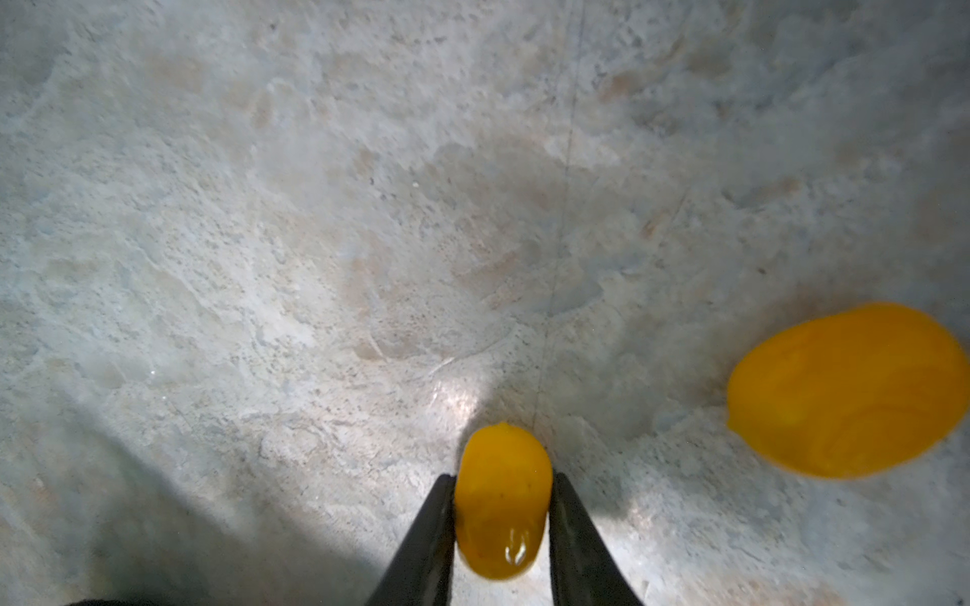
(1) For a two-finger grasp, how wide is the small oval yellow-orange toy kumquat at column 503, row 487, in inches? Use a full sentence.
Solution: The small oval yellow-orange toy kumquat at column 503, row 487 is roughly 0.8 inches across.
